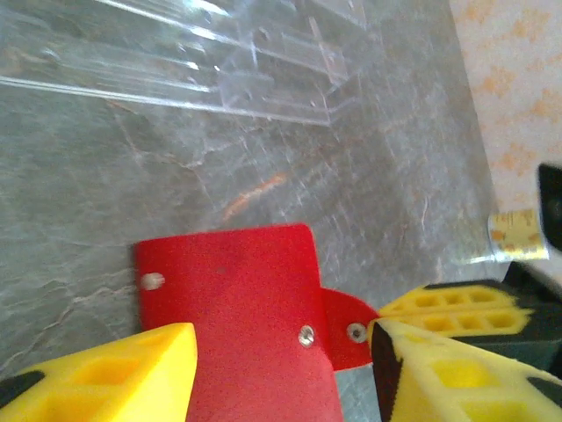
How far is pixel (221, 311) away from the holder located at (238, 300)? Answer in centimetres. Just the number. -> 0.9
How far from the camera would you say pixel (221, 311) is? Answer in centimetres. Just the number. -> 14.2
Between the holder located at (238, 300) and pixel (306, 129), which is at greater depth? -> pixel (306, 129)
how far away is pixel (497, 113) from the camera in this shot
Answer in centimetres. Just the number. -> 62.5
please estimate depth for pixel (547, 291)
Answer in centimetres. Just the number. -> 16.0
